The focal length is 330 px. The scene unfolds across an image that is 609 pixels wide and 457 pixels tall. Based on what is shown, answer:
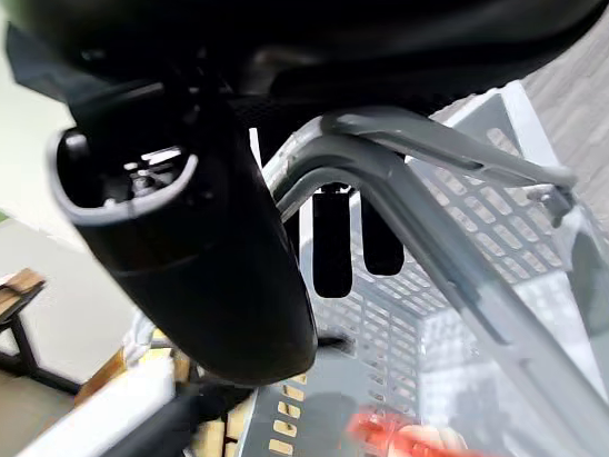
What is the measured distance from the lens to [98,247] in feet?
0.179

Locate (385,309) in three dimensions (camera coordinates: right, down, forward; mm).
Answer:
(91, 91, 378)

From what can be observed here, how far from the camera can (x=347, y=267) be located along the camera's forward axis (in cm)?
13.2

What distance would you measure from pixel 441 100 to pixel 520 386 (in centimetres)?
9.2

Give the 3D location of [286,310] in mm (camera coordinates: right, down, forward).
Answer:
(-4, 17, 71)

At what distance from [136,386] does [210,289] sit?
5.69 inches

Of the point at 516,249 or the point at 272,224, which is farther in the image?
the point at 516,249

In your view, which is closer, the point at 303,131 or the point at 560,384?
the point at 303,131

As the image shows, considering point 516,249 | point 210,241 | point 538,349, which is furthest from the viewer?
point 516,249

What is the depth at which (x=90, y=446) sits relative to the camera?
0.146 metres

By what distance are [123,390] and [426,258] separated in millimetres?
162

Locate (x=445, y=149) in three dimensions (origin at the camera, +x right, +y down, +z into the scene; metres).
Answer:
(0.036, -0.020, 0.086)

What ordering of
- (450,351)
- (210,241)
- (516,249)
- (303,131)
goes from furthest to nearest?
(450,351) > (516,249) > (303,131) > (210,241)

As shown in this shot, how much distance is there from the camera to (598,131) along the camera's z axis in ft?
2.835

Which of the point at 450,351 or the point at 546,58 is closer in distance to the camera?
the point at 546,58

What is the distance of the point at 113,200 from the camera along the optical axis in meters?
0.054

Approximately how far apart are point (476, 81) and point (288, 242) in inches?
1.85

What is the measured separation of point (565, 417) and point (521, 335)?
0.037m

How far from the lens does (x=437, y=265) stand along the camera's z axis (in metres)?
0.092

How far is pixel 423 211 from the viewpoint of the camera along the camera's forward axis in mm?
86

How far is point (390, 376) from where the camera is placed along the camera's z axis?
36.7cm

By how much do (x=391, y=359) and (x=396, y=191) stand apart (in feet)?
1.062

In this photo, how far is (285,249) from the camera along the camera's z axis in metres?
0.069
